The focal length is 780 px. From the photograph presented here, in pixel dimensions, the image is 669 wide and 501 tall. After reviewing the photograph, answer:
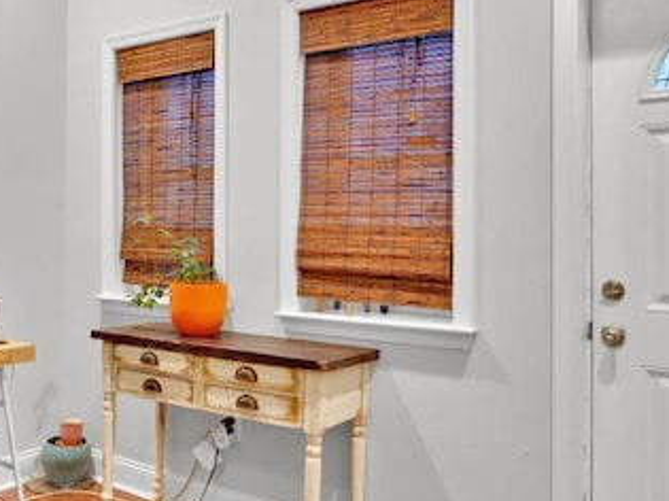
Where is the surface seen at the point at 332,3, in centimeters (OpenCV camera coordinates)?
(-2, -94, 301)

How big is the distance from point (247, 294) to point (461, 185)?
99 cm

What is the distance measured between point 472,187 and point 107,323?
1.89m

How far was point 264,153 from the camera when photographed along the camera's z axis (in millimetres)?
3181

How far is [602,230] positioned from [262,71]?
1.40 meters

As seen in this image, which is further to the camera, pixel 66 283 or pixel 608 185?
pixel 66 283

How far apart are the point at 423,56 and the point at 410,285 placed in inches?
32.2

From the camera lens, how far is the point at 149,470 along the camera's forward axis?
11.5ft

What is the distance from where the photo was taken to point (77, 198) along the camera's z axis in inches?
148

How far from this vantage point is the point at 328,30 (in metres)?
3.04

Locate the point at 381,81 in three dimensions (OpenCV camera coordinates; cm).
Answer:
(16, -62, 295)

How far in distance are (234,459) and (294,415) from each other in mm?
705

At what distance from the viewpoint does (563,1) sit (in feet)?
8.52

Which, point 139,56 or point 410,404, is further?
point 139,56

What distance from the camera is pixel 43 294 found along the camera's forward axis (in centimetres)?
369

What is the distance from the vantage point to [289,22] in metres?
3.10

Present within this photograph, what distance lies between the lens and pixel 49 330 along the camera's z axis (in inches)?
147

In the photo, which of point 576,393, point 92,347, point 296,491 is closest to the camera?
point 576,393

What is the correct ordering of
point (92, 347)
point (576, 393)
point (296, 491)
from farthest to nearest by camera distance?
point (92, 347)
point (296, 491)
point (576, 393)

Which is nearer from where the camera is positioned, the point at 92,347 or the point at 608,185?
the point at 608,185

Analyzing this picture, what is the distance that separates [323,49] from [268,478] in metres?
1.71

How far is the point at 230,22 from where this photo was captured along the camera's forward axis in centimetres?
327

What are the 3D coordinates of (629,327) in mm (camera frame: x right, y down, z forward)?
(928, 248, 2707)
